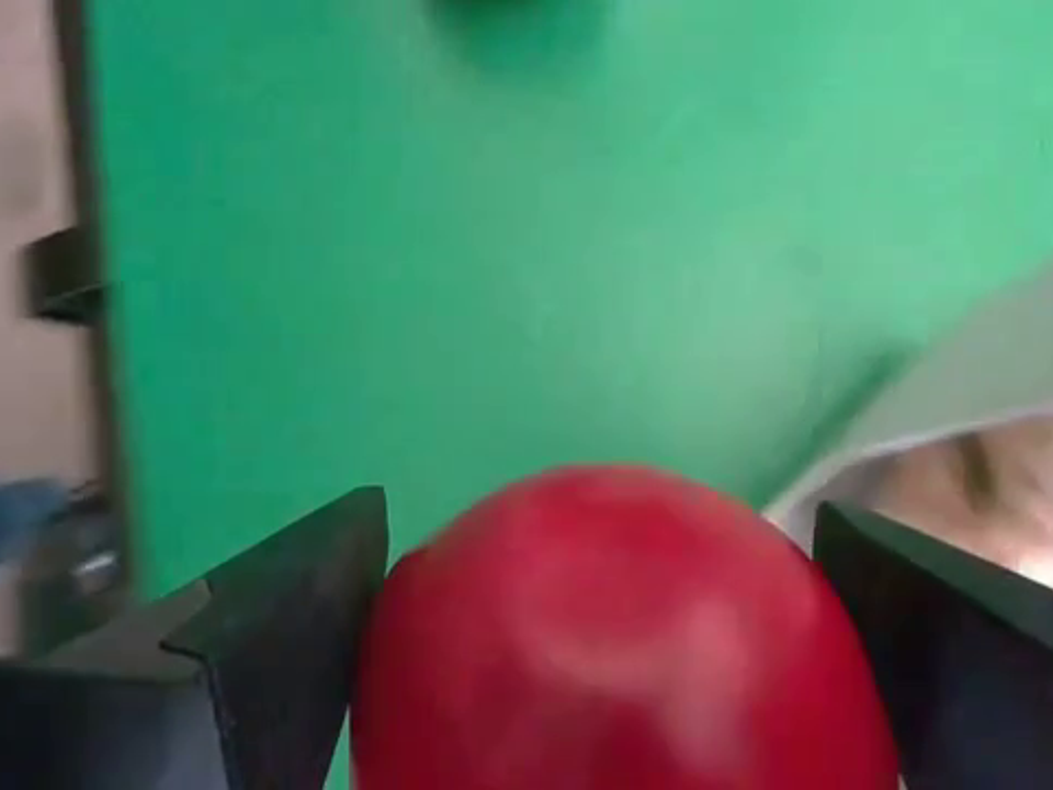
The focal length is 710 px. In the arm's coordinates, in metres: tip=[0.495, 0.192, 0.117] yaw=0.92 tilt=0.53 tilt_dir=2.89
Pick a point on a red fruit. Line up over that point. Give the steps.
Red fruit: at (613, 644)
Going straight down, the gripper lands at: (613, 521)
Gap right in the image ≈ 0.006 m
Gap up in the image ≈ -0.008 m
Image right, in the arm's axes = (cos(yaw), sin(yaw)) = (cos(0.92), sin(0.92)) = (0.606, 0.796)
Image up, in the arm's axes = (-sin(yaw), cos(yaw)) = (-0.796, 0.606)
Move = gap right * image right + gap up * image up = 0.006 * (0.606, 0.796) + (-0.008) * (-0.796, 0.606) = (0.010, 0.000) m
New position = tip + move = (0.495, 0.192) + (0.010, 0.000) = (0.505, 0.192) m
Distance to move = sqrt(0.010^2 + 0.000^2) = 0.010 m
Already lined up (within 0.02 m)? 0.010 < 0.02, so yes
